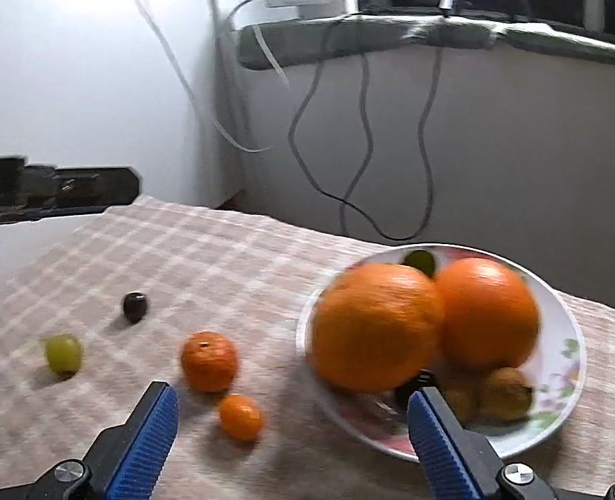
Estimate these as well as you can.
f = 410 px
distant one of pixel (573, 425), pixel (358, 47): pixel (358, 47)
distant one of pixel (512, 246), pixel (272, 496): pixel (512, 246)
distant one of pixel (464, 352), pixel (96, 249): pixel (96, 249)
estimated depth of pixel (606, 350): 9.1 inches
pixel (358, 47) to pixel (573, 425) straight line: 20.8 inches
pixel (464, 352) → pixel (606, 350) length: 5.4 inches
